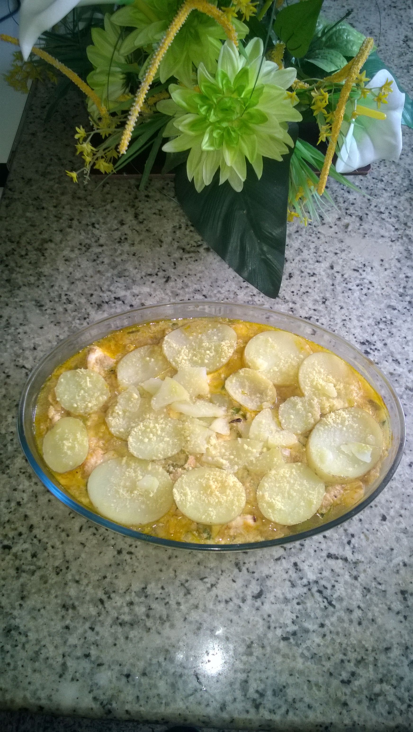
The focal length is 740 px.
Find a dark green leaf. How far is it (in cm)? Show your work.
Pixel: (245, 220)
Edges: (217, 175), (277, 293)
Span in the image = sqrt((277 - 217)^2 + (293 - 175)^2) = 132 px
Real span: about 12.1 cm
Distance = focal length * real span / span in the image = 740 * 12.1 / 132 = 67.8 cm
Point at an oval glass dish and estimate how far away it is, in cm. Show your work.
Pixel: (225, 313)
Edges: (20, 401), (403, 416)
Span in the image = sqrt((403 - 20)^2 + (416 - 401)^2) = 383 px
Real span: about 35.0 cm
Distance = focal length * real span / span in the image = 740 * 35.0 / 383 = 67.6 cm
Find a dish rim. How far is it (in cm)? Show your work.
Pixel: (177, 543)
Edges: (20, 426), (400, 452)
Span in the image = sqrt((400 - 20)^2 + (452 - 426)^2) = 381 px
Real span: about 30.5 cm
Distance = focal length * real span / span in the image = 740 * 30.5 / 381 = 59.2 cm
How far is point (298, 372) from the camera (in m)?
0.67
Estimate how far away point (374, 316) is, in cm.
75.1
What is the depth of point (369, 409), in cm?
66.6
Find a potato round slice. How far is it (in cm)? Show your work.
Pixel: (130, 490)
Edges: (87, 483), (172, 498)
Span in the image = sqrt((172 - 87)^2 + (498 - 483)^2) = 86 px
Real span: about 7.2 cm
Distance = focal length * real span / span in the image = 740 * 7.2 / 86 = 62.0 cm
